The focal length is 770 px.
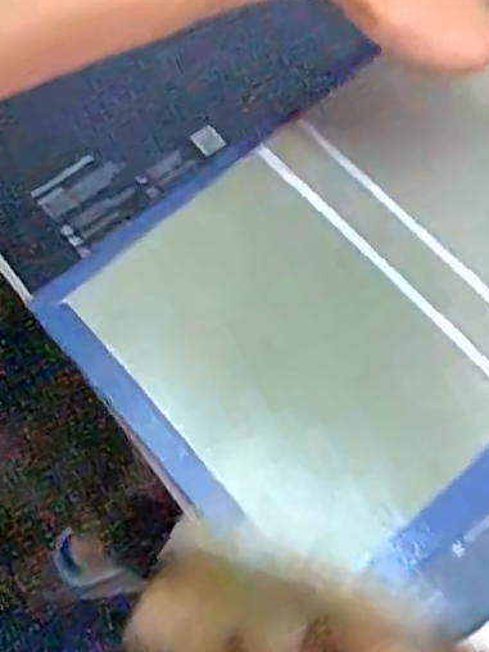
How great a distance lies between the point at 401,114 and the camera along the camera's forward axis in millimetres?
425

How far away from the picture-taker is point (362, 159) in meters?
0.438

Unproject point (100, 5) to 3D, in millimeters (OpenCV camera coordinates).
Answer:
(-49, -110, 258)

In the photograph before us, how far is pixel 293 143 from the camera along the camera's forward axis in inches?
16.85

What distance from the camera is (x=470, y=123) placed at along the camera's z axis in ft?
1.386

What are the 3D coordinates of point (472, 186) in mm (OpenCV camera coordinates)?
(125, -78, 435)

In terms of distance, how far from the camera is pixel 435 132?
428 mm

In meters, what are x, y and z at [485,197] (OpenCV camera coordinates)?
(0.132, -0.072, 0.435)

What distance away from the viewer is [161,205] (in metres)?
0.375

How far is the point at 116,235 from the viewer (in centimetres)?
37.0

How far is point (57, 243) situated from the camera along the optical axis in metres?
0.361

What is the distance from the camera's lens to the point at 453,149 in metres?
0.430

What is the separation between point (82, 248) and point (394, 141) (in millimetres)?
185
